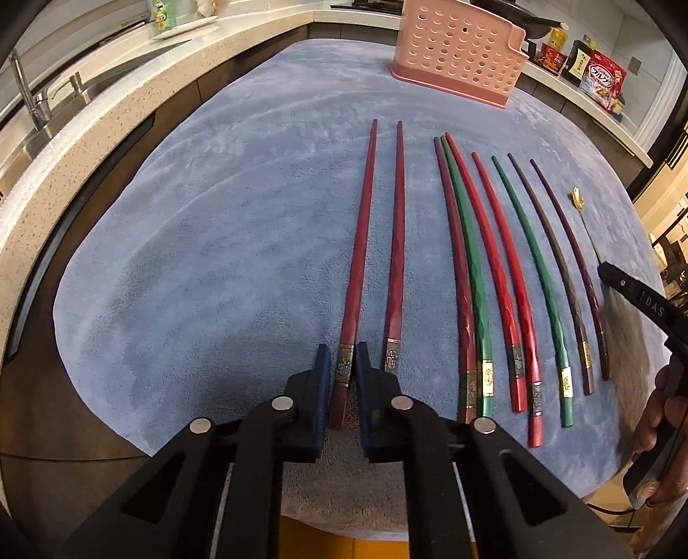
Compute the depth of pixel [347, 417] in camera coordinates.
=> Around 112 mm.
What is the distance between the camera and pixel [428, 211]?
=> Around 172 mm.
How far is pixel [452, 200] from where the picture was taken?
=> Around 176 mm.
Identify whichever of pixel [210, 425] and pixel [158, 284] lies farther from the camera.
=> Pixel [158, 284].
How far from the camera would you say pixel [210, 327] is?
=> Around 126 mm.
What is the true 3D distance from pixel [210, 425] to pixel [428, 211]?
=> Around 170 mm.
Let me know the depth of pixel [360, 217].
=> Around 163 mm.
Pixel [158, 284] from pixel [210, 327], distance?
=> Around 46 mm.
